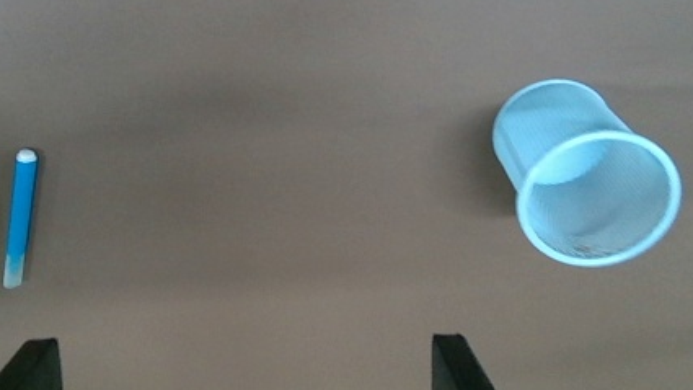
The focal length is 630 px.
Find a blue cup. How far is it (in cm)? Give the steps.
Pixel: (599, 190)
Edges: (499, 112), (652, 244)
Apparent size = sqrt((652 - 499)^2 + (244 - 112)^2) = 202 px
Physical size: about 12.6 cm
Depth = focal length * physical size / apparent size = 630 * 12.6 / 202 = 39.3 cm
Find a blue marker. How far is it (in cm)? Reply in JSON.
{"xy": [26, 168], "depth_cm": 49.7}
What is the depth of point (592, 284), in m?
0.493
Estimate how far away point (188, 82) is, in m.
0.469
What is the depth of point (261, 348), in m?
0.551
